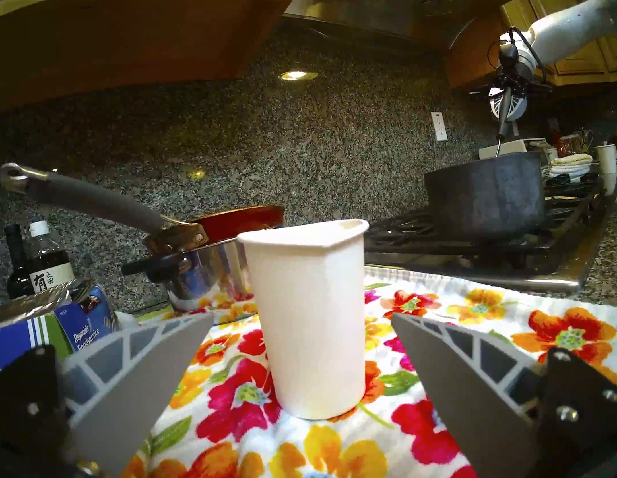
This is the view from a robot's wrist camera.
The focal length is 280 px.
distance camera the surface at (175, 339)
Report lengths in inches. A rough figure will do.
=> 4 in
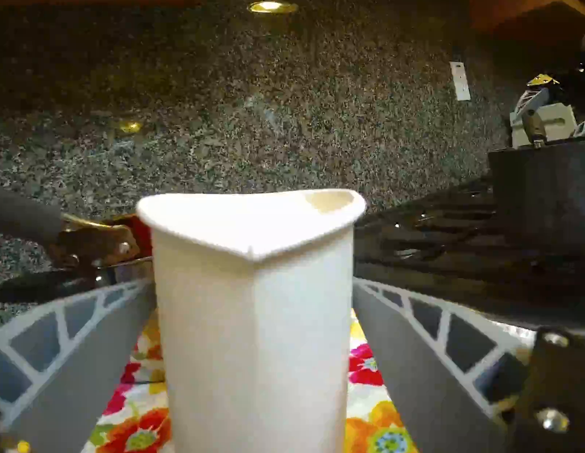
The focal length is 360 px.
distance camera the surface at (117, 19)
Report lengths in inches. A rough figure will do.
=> 18 in
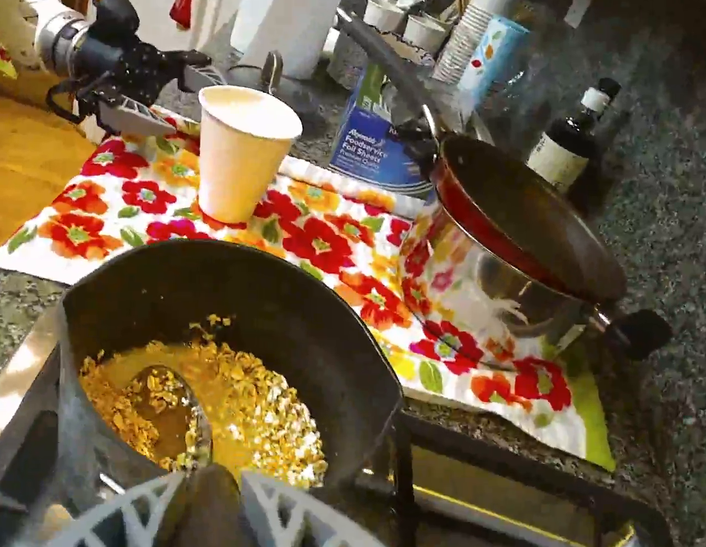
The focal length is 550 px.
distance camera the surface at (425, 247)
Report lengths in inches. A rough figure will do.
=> 20 in
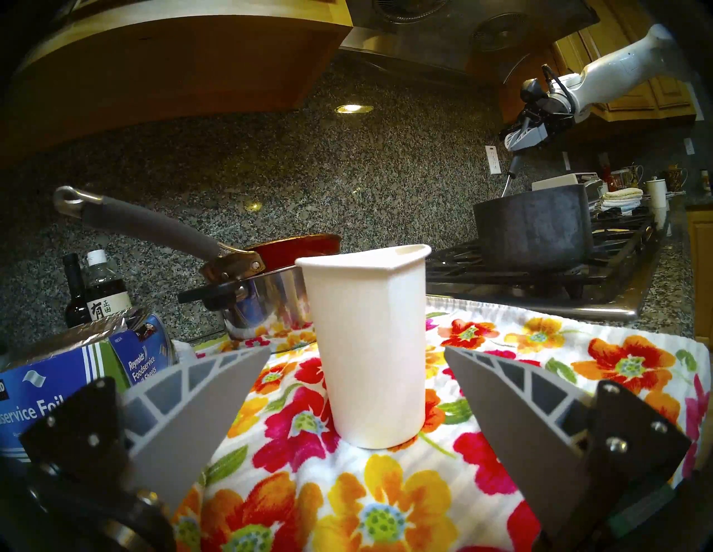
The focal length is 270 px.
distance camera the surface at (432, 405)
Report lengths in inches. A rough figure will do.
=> 7 in
